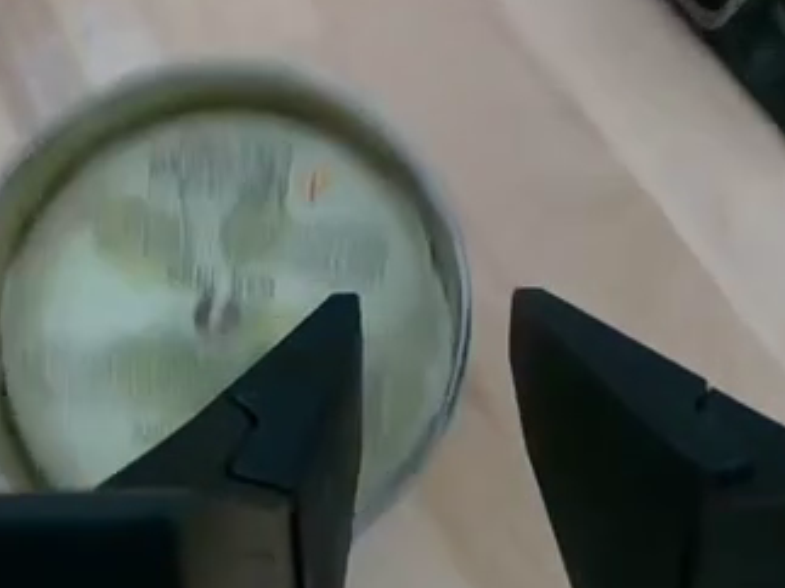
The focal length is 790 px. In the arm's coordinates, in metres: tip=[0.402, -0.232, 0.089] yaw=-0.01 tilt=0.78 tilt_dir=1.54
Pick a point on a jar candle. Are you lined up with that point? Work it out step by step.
Jar candle: at (210, 275)
Spot straight below the gripper: (417, 347)
Error right in the picture ≈ -0.034 m
Error up in the picture ≈ 0.011 m
Picture right, in the arm's axes = (cos(yaw), sin(yaw)) = (cos(-0.01), sin(-0.01)) = (1.000, -0.010)
Picture up, in the arm's axes = (-sin(yaw), cos(yaw)) = (0.010, 1.000)
Move = error right × picture right + error up × picture up = -0.034 × (1.000, -0.010) + 0.011 × (0.010, 1.000) = (-0.034, 0.011) m
Goal = tip + move = (0.402, -0.232) + (-0.034, 0.011) = (0.368, -0.221) m
Length of the move = √((-0.034)² + 0.011²) = 0.036 m
Lined up (within 0.02 m)? 0.036 ≥ 0.02, so no
